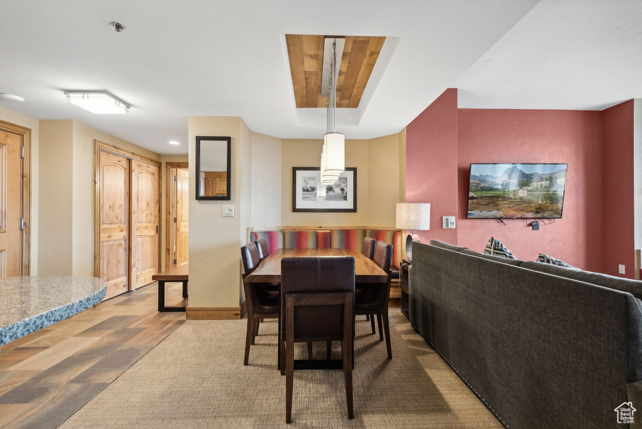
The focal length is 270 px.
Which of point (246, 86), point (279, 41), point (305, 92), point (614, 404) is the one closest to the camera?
point (614, 404)

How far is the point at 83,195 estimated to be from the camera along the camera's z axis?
3432 mm

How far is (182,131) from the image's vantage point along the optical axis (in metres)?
3.74

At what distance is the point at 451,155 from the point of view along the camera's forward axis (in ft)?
11.2

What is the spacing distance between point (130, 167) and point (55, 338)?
264 centimetres

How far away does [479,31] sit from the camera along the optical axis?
1.64 metres

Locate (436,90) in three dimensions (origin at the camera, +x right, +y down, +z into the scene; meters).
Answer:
(1.01, -1.09, 2.41)

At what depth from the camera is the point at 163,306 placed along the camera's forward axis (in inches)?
136

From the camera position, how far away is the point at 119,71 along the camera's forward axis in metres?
2.18

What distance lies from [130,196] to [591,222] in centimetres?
675

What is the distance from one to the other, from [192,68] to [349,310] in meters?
2.12

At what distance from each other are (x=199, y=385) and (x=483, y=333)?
1.87 m

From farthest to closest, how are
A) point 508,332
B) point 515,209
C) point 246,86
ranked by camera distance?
1. point 515,209
2. point 246,86
3. point 508,332

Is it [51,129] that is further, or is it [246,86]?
[51,129]

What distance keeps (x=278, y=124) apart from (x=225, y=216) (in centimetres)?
133

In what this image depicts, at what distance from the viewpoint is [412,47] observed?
1.81 meters

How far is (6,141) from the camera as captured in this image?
2.92m

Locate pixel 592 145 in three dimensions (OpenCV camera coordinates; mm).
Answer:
(3728, -952, 3773)

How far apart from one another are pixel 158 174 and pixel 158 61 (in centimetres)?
358

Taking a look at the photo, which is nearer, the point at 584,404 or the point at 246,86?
the point at 584,404

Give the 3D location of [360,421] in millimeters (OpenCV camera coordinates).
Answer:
(223, 1175, 1562)

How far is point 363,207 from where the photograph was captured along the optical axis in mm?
4145

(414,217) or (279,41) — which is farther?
(414,217)
